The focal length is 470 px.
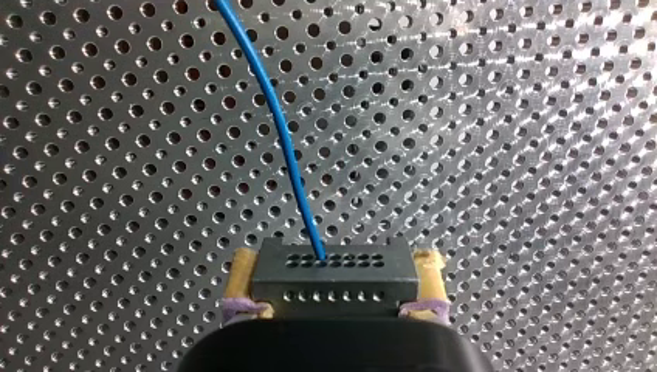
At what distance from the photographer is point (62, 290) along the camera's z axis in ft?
1.130

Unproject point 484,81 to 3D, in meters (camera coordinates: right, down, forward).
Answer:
(0.105, -0.080, 0.320)

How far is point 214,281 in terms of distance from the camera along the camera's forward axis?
35.6cm

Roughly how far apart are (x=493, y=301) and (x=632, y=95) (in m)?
0.184

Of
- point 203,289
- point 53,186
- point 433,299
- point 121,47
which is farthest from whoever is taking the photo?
point 203,289

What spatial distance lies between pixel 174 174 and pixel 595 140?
0.992 feet

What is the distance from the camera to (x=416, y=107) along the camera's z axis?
0.322 m

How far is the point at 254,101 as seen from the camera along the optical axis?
31.4cm

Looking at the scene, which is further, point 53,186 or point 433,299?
point 53,186

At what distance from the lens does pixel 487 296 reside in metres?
0.377

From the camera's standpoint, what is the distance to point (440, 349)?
0.081 metres

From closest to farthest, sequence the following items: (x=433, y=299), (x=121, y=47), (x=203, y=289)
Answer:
(x=433, y=299) < (x=121, y=47) < (x=203, y=289)

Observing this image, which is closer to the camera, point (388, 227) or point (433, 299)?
point (433, 299)

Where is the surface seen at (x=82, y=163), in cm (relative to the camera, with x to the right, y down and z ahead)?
(-16.6, -2.4, 31.5)

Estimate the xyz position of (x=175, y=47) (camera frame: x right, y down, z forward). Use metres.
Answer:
(-0.098, -0.096, 0.296)

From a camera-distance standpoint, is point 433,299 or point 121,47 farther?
point 121,47

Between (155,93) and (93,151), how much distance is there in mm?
58

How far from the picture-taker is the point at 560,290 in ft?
1.251

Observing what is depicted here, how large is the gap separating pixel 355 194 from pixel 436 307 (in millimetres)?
228

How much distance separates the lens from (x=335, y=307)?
0.375 feet

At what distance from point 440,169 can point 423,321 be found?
0.267 m

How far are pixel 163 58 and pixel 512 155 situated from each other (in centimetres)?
24.8

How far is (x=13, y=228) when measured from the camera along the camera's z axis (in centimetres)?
32.6
